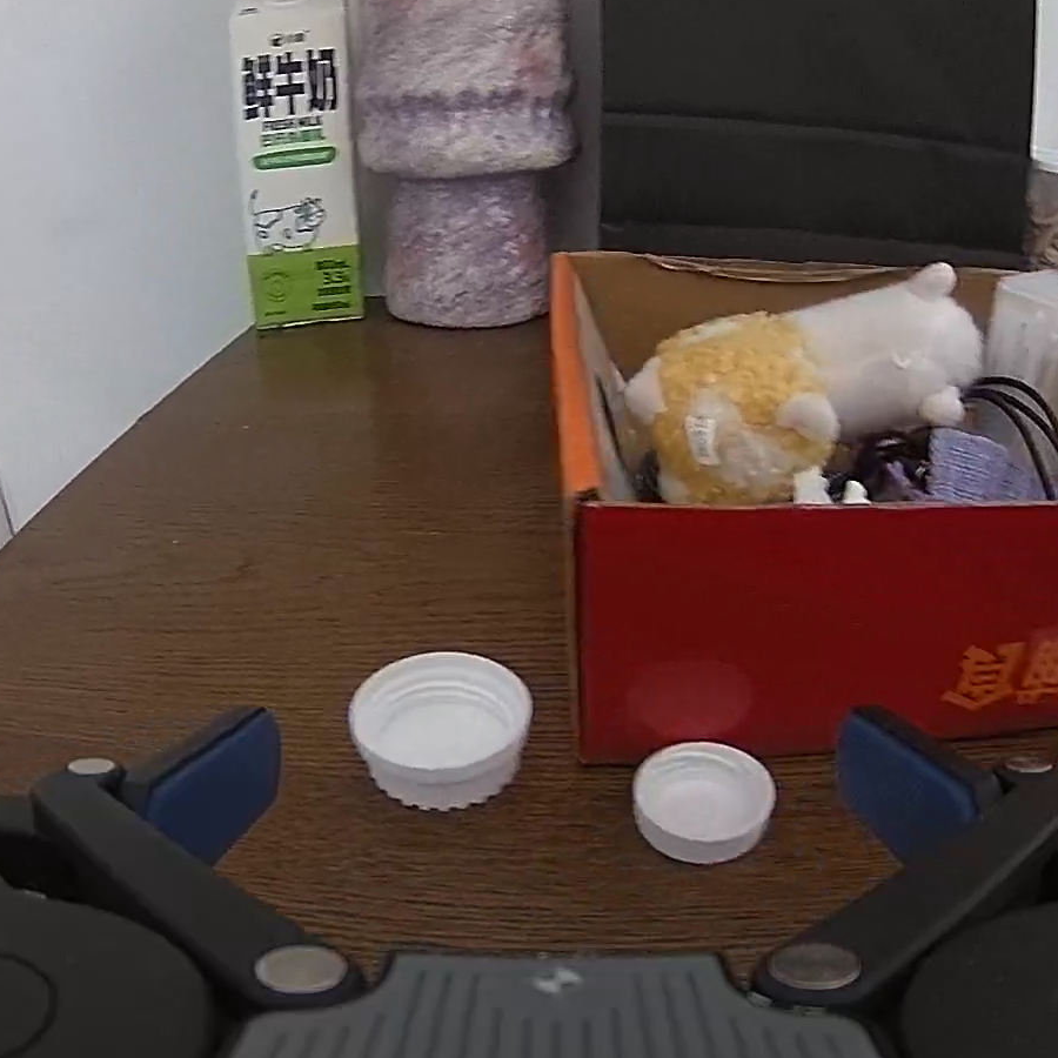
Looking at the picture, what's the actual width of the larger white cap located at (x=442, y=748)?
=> 41 millimeters.
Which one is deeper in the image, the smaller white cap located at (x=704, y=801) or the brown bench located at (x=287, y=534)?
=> The brown bench.
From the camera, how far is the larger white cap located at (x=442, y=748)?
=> 186 millimeters.
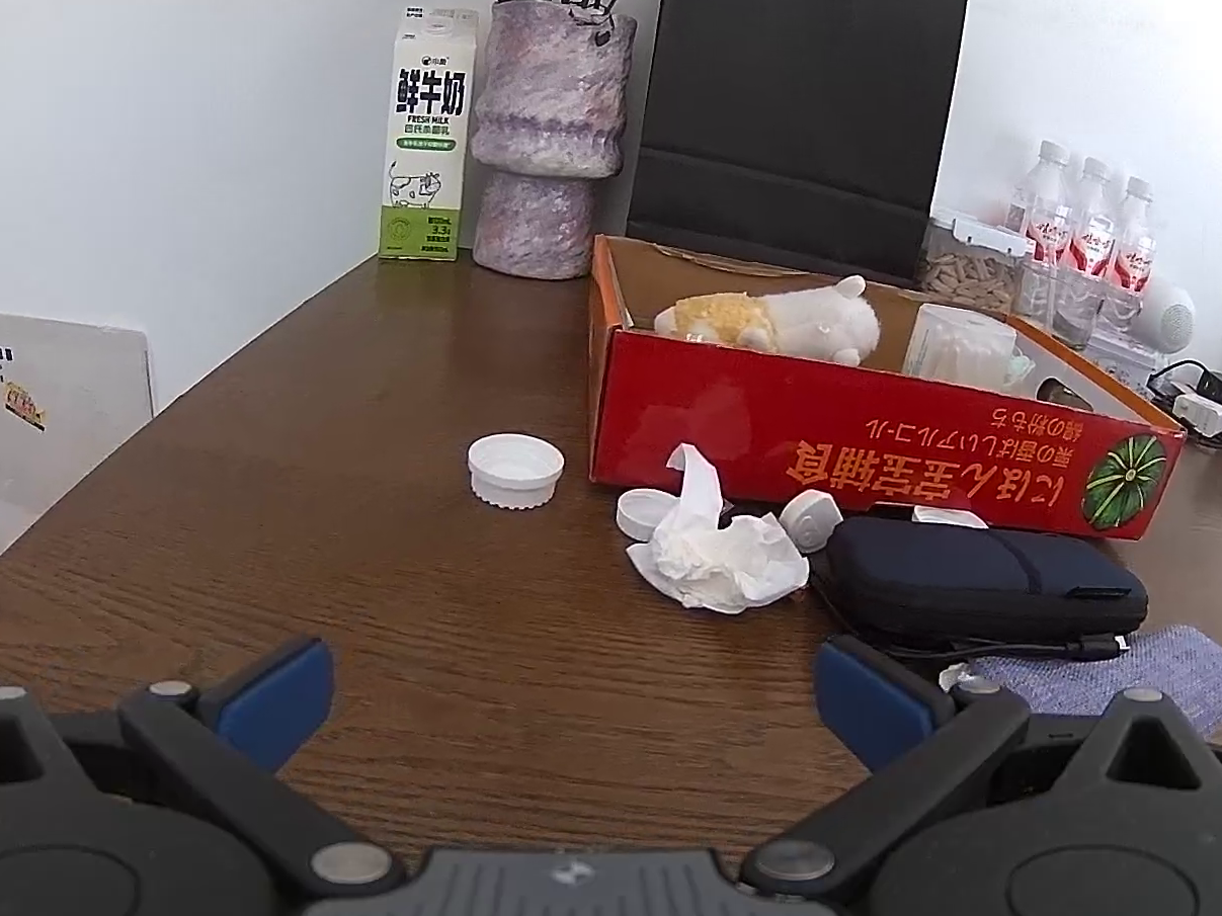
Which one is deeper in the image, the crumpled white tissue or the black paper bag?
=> The black paper bag.
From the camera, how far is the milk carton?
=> 615 millimeters.
